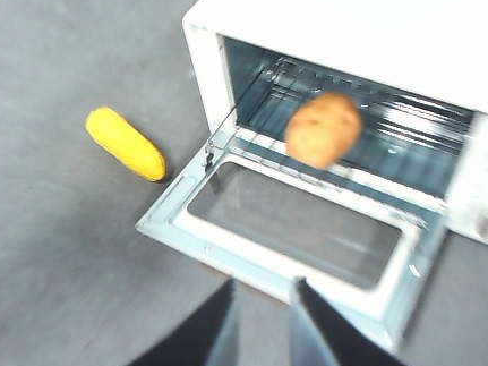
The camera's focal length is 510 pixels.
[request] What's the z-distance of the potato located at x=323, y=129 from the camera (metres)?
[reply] 0.482m
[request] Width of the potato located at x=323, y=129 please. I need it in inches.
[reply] 3.1in
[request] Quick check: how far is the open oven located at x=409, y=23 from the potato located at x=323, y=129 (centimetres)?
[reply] 12.0cm
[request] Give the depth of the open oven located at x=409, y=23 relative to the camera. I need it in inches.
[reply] 17.9in
